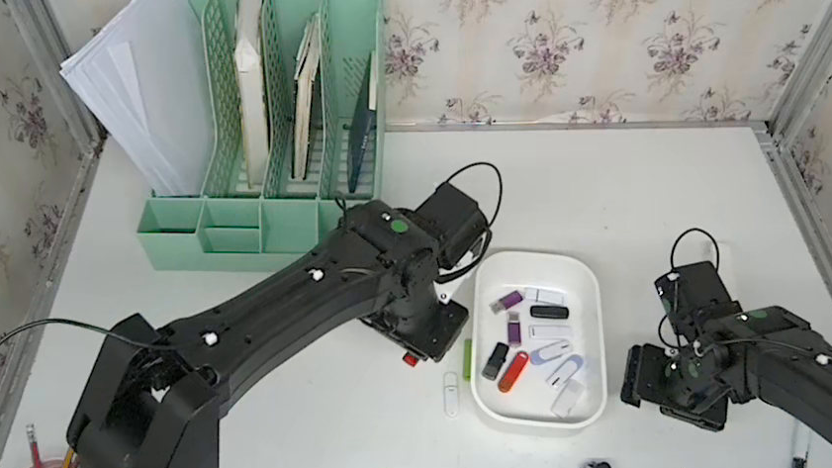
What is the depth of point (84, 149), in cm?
125.7
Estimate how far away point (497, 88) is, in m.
1.231
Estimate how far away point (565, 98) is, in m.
1.239
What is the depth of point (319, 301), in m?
0.545
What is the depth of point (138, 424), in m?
0.496
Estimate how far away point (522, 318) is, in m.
0.999
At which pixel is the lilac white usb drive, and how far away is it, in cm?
(558, 378), 93.1 cm
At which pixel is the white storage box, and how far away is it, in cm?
(538, 346), 96.3 cm
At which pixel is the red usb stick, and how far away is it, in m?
(508, 379), 0.936 m
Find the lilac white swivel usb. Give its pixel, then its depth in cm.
(539, 355), 95.6 cm
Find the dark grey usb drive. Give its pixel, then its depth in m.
(498, 353), 0.955 m
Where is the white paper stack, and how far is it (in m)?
(143, 74), 0.966 m
